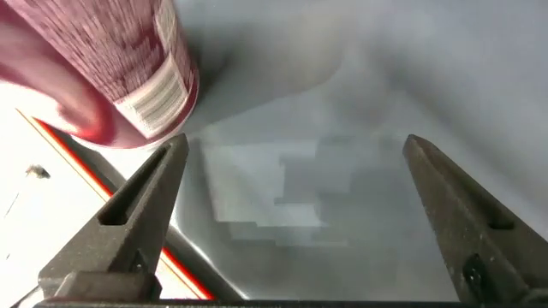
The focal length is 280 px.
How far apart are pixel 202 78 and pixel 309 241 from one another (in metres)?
0.10

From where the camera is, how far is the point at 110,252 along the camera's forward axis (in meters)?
0.07

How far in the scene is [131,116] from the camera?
10.2cm

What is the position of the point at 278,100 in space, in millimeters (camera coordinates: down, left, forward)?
(-28, -3, 148)

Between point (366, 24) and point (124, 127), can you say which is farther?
point (366, 24)

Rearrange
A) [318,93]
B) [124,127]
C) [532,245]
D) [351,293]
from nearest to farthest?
[532,245] → [124,127] → [351,293] → [318,93]

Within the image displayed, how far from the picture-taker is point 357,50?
0.540 ft

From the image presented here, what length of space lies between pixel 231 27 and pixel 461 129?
0.14 metres

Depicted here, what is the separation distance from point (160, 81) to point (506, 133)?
0.618 feet

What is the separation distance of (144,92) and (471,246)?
0.11 m

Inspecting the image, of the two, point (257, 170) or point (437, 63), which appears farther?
point (437, 63)

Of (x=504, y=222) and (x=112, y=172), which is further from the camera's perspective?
(x=112, y=172)

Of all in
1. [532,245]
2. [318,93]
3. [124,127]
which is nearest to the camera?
[532,245]

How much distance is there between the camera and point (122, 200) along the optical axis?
0.275 ft

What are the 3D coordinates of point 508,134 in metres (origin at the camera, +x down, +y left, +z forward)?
(-0.012, -0.138, 0.162)

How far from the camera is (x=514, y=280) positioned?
0.06 metres

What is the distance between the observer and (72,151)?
14.1cm

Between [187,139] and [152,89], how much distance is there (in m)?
0.04

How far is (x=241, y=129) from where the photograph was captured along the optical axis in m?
0.14

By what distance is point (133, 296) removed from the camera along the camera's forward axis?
6.0cm

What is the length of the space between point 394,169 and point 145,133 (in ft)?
0.40

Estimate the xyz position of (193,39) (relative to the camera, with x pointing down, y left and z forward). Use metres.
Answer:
(-0.065, 0.044, 0.157)

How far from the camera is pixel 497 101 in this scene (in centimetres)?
16.8
